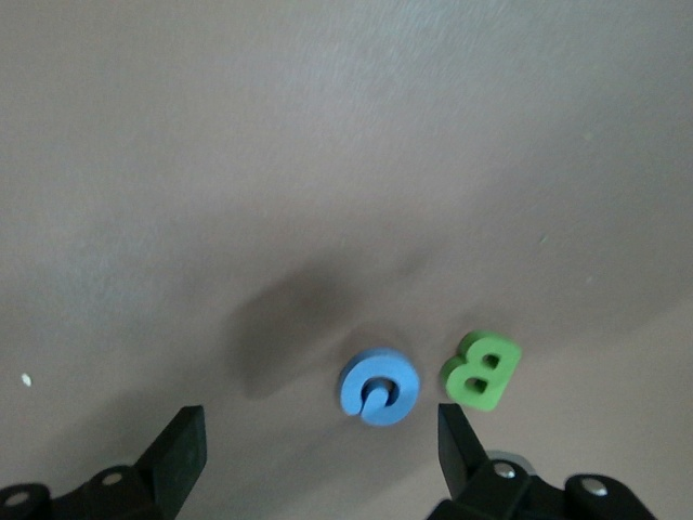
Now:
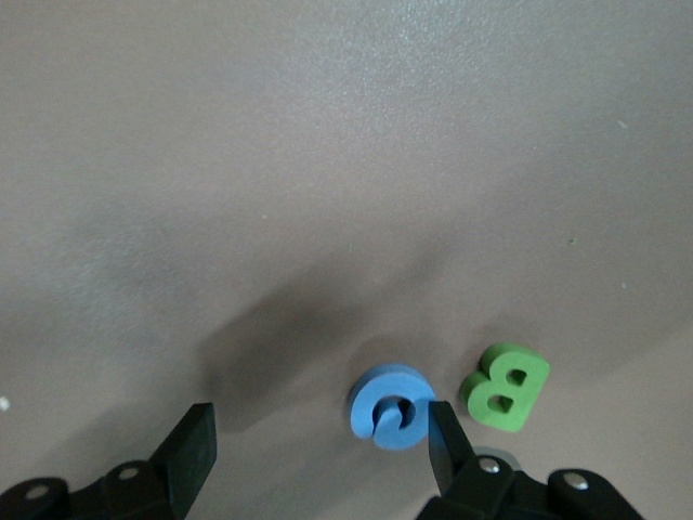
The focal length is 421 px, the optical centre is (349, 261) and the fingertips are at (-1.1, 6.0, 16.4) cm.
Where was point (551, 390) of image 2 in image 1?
[522, 373]
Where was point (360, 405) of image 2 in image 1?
[349, 385]
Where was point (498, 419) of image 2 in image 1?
[474, 399]
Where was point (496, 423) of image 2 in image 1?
[472, 402]
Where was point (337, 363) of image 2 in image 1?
[329, 347]
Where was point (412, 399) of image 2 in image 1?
[397, 380]
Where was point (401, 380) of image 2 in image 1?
[387, 363]
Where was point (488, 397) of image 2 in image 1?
[466, 379]
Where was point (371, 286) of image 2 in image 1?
[361, 278]
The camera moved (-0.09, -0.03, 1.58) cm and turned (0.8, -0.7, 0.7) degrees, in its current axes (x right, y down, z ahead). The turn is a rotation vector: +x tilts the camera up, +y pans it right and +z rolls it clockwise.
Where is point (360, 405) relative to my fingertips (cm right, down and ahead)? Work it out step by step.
In image 1: (349, 385)
Lens distortion: small
With the camera's turn undone = (349, 385) rotated by (-0.8, 0.7, -0.7) degrees = (356, 391)
Shift in y = 391 - 405 = -14 px
Pixels from centre = 391 - 261 = 130 px
Depth = (focal length * move down - pixels from centre * move ahead) / shift = (421 * (-0.03) - 130 * 1.58) / (-14) = (-12.63 - 205.4) / (-14) = -218.03 / (-14) = 15.6 cm
Right of the camera = (x - centre x) * depth / focal length = (360 - 349) * 15.6 / 421 = 0.4 cm
Down from the camera = (y - centre y) * depth / focal length = (405 - 261) * 15.6 / 421 = 5.3 cm
Offset = (right, down, depth) - fingertips = (0.4, 5.3, 15.6) - (-1.1, 6.0, 16.4) = (1.5, -0.7, -0.8) cm
Would the fingertips close on that exact spot? yes
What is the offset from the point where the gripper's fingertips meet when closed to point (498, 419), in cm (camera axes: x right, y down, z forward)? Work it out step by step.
In image 1: (474, 399)
Lens distortion: small
With the camera's turn undone = (474, 399) rotated by (-0.8, 0.7, -0.7) degrees = (482, 404)
Shift in x = 482 - 498 = -16 px
Pixels from centre = 482 - 349 = 133 px
Depth = (focal length * move right - pixels from centre * move ahead) / shift = (421 * (-0.09) - 133 * 1.58) / (-16) = (-37.89 - 210.14) / (-16) = -248.03 / (-16) = 15.5 cm
Right of the camera = (x - centre x) * depth / focal length = (498 - 349) * 15.5 / 421 = 5.5 cm
Down from the camera = (y - centre y) * depth / focal length = (419 - 261) * 15.5 / 421 = 5.8 cm
Offset = (right, down, depth) - fingertips = (5.5, 5.8, 15.5) - (-1.1, 6.0, 16.4) = (6.6, -0.2, -0.9) cm
Would the fingertips close on that exact spot? no
